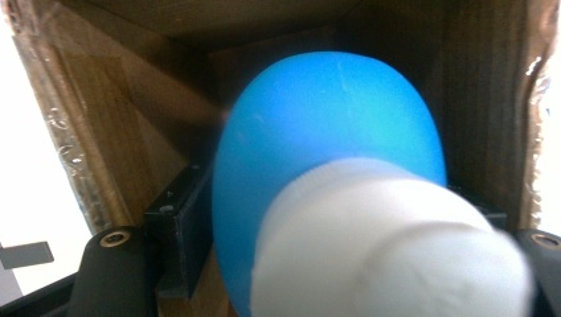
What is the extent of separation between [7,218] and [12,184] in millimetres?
34

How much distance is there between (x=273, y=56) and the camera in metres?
0.199

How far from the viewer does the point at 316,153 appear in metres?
0.077

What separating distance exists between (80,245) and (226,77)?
20.8 cm

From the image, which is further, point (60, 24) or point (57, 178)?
point (57, 178)

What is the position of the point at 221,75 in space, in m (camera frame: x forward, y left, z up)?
(0.202, 0.041, 0.058)

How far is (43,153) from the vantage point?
9.35 inches

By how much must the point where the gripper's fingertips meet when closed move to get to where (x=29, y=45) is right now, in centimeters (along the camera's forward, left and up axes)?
(-6.2, 5.4, 2.8)

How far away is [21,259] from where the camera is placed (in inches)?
10.41

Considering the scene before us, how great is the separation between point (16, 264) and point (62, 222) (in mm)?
67

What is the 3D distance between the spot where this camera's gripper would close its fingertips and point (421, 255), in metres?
0.065

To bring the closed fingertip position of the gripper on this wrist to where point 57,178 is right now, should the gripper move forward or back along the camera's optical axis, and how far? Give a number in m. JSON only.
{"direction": "forward", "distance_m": 0.130}

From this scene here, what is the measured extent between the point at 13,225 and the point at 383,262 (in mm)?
331

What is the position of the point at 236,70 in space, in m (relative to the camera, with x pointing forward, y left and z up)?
(0.201, 0.031, 0.062)

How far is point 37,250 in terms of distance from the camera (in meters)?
0.262

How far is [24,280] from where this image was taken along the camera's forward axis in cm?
27.1

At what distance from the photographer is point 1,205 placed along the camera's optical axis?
25.1 centimetres

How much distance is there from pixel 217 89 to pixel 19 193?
205mm

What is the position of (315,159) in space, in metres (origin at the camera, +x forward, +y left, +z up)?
(0.077, -0.009, 0.000)

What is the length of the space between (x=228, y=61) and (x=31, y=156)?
189 millimetres

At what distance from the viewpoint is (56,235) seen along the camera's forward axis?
0.258 meters

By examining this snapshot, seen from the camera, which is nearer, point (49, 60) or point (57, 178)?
point (49, 60)

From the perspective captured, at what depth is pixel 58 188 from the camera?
245 mm
